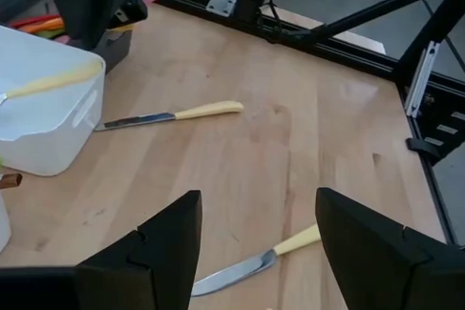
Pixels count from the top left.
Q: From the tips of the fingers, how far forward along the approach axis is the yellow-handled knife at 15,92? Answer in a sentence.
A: In the pointing direction, the distance still to close between the jaws and the yellow-handled knife at 15,92 is 25.2 cm.
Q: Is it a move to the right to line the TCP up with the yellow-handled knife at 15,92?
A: no
